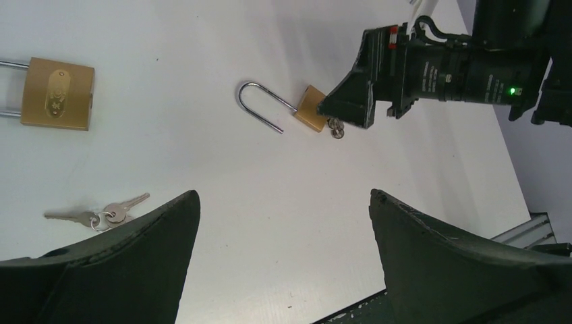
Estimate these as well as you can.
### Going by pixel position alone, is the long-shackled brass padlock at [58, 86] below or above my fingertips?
Above.

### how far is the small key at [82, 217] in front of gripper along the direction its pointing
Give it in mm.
51 mm.

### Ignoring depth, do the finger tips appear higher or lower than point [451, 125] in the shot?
Lower.

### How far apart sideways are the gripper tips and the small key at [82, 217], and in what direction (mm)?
191 mm left.

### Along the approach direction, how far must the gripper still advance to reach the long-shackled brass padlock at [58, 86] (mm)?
149 mm.

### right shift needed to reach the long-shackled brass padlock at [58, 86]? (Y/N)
N.

